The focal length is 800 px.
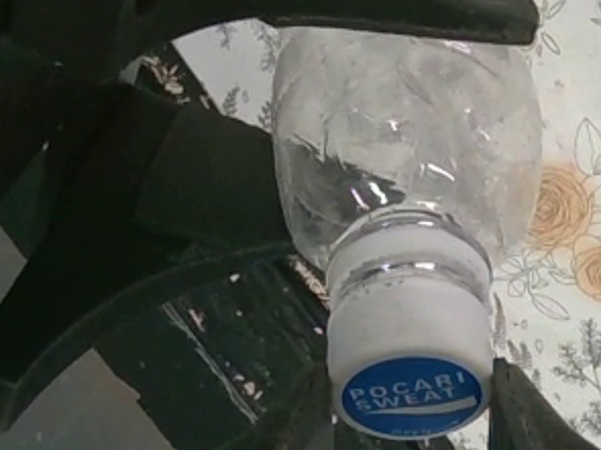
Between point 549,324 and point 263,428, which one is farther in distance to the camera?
point 549,324

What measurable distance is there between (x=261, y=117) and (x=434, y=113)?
0.24 meters

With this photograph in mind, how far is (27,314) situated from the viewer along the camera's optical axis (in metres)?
0.16

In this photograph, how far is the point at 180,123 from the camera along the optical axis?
0.22 metres

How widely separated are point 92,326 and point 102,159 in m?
0.04

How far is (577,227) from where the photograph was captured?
36.0cm

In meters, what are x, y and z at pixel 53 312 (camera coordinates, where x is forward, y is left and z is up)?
(0.165, 0.048, -0.018)

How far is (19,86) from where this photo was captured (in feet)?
0.40

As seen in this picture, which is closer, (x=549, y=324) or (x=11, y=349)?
(x=11, y=349)

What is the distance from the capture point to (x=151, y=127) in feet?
0.70

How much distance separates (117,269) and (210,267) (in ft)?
0.07

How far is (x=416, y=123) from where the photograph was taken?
0.16 m

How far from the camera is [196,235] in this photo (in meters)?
0.19

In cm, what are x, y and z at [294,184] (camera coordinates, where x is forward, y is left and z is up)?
(16.7, 0.1, 0.8)

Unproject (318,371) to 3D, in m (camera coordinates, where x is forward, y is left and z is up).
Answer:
(0.136, -0.003, -0.025)

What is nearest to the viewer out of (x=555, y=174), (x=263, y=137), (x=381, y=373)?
(x=381, y=373)

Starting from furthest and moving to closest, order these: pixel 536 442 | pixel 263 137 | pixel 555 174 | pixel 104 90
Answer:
1. pixel 555 174
2. pixel 263 137
3. pixel 104 90
4. pixel 536 442

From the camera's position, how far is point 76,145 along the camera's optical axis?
18.8 cm

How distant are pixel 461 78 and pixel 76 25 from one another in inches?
3.59

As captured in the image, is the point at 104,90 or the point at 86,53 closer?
the point at 86,53

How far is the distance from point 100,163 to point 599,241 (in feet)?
0.81

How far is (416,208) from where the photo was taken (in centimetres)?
15.1

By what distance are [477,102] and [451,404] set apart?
67 mm
